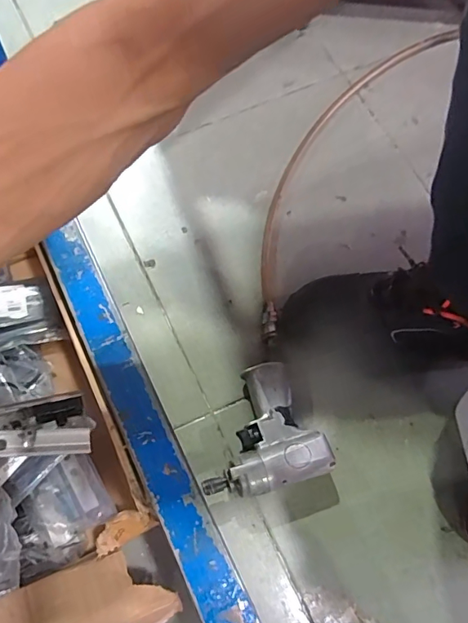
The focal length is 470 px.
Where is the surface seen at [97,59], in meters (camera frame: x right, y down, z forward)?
(-0.070, -0.118, 0.258)

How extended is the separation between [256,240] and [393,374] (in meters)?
0.248

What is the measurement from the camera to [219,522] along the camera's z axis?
487 millimetres

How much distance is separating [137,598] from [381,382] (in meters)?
0.382

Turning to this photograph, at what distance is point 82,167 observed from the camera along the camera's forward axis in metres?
0.284

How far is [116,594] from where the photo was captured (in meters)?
0.352

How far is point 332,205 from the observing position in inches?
27.40

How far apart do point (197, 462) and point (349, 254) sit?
34.1cm

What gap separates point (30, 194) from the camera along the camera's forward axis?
0.908 ft

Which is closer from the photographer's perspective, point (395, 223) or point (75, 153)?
point (75, 153)

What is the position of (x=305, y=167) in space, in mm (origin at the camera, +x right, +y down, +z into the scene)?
(92, -184, 723)

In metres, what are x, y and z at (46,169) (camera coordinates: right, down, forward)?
(-0.105, -0.073, 0.273)

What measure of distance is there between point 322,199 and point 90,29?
47.8 cm

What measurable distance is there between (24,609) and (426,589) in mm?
408

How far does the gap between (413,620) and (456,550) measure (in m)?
0.090

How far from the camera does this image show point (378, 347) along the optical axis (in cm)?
58.4

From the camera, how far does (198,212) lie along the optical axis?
68.2 centimetres

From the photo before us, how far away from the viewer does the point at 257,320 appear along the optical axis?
609mm

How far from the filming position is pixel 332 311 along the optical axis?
590mm
